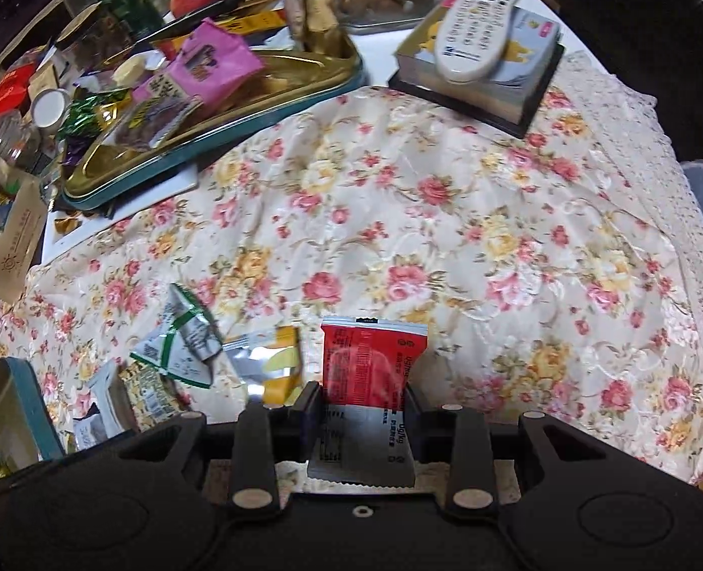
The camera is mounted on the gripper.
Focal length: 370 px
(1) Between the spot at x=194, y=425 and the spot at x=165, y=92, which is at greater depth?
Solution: the spot at x=165, y=92
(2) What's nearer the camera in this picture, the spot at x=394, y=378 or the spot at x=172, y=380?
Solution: the spot at x=394, y=378
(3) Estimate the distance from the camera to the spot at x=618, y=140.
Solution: 23 cm
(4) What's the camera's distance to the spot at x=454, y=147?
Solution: 26 cm
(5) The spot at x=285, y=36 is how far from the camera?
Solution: 29 cm
